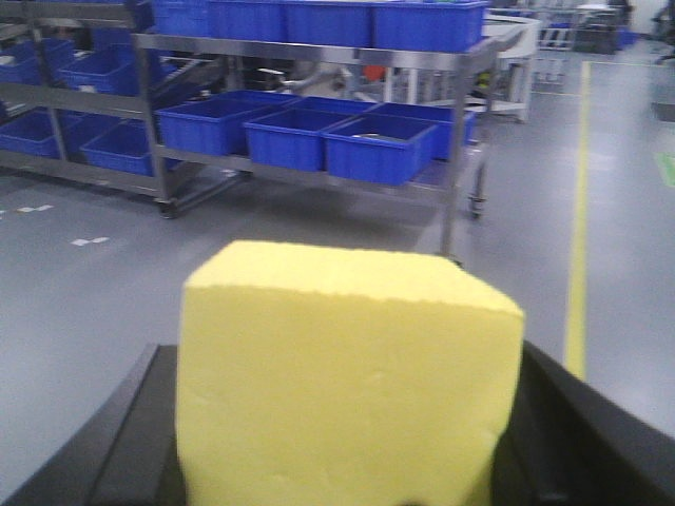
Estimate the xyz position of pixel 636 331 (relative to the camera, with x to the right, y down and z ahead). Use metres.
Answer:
(0.993, 0.316, 1.746)

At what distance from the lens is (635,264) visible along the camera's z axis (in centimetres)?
214.8

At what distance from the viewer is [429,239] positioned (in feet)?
7.71

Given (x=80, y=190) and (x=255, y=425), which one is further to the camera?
(x=80, y=190)

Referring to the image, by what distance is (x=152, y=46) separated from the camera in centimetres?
224.9

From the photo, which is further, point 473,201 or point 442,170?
point 473,201

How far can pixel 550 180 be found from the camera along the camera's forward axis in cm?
299.8

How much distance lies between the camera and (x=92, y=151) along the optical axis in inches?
105.19

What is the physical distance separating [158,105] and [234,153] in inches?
18.09

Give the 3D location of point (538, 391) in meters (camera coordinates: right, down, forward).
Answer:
(0.036, 0.028, 0.094)

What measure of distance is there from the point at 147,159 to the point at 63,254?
1.950ft

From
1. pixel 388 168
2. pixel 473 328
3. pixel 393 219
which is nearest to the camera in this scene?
pixel 473 328

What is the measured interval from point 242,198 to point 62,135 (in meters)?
0.97

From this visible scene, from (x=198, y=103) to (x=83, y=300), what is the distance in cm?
104.9

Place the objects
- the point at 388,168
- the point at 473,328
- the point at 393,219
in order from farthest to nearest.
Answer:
the point at 393,219 > the point at 388,168 > the point at 473,328

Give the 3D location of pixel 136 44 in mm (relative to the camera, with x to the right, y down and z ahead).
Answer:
(-854, -823, 2273)

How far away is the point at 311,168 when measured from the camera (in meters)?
2.07

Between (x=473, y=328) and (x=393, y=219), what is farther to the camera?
(x=393, y=219)

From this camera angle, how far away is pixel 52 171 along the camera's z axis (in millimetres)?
2858

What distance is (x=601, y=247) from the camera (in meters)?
2.28

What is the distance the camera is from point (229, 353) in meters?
0.08

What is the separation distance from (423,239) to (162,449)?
2308 millimetres

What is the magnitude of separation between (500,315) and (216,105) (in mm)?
2636
